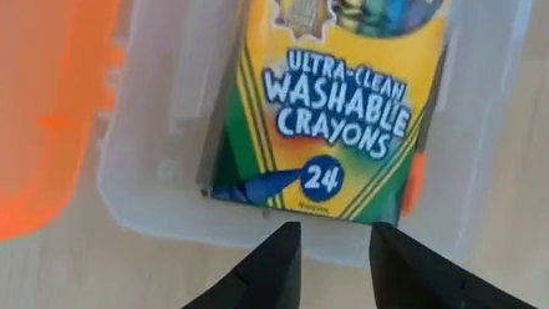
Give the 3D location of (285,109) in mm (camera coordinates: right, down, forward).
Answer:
(4, -15, 134)

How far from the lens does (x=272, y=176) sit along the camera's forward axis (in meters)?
0.135

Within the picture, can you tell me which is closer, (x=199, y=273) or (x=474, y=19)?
(x=199, y=273)

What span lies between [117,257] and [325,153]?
0.091 metres

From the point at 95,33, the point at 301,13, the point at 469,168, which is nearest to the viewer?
the point at 301,13

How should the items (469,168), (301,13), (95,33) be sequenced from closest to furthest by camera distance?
(301,13) < (95,33) < (469,168)

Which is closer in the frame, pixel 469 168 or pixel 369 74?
pixel 369 74

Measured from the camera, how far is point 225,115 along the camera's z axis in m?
0.135

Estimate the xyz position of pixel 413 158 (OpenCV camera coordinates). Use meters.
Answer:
(0.054, 0.002, 0.152)

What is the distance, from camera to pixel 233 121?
0.134 m

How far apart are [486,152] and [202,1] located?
5.81 inches

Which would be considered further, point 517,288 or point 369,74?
point 517,288

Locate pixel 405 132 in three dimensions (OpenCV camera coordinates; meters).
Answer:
(0.048, -0.008, 0.146)

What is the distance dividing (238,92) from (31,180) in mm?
82

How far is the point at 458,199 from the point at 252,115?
4.62 inches

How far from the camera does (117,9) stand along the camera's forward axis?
0.505ft

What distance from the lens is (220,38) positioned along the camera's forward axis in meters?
0.162

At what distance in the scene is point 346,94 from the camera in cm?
13.8

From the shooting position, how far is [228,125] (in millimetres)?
134

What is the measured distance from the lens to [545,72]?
200mm

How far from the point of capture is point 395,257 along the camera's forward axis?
0.082 m

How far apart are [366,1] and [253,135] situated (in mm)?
60

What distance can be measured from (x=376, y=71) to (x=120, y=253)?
0.390 feet
